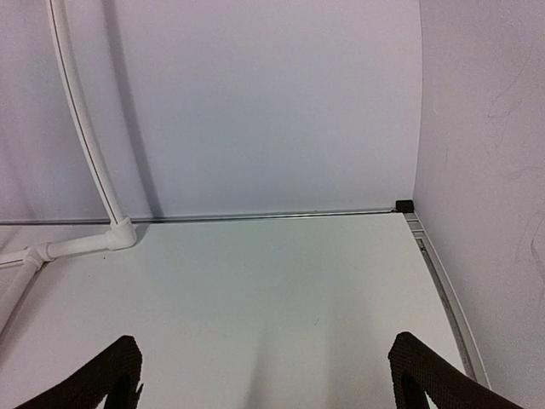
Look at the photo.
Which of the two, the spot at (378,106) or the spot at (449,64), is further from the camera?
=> the spot at (378,106)
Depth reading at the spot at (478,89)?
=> 8.6 inches
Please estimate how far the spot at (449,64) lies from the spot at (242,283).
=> 14.0 inches
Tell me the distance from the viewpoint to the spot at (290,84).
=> 15.6 inches
